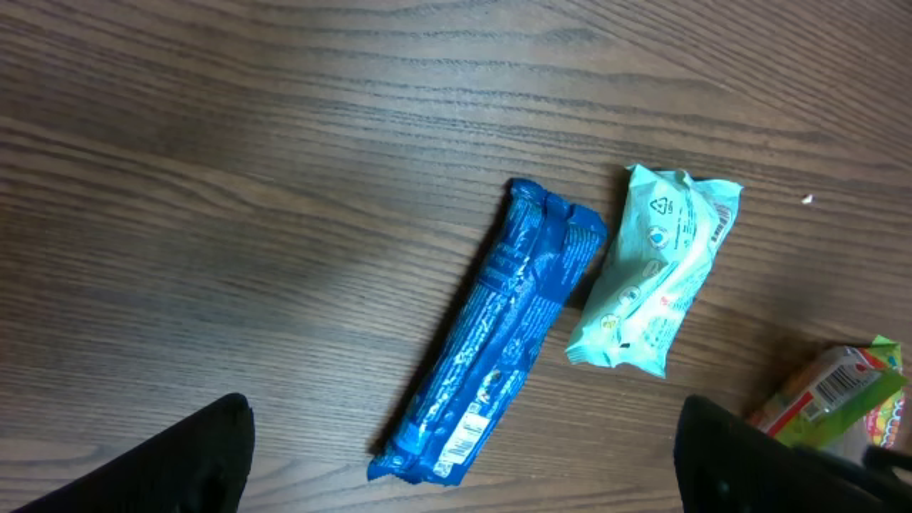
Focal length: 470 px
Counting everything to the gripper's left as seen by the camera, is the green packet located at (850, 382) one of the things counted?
no
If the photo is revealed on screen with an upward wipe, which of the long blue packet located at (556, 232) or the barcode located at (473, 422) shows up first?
the barcode
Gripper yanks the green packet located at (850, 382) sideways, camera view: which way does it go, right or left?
left
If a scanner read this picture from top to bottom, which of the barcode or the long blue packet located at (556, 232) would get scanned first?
the long blue packet
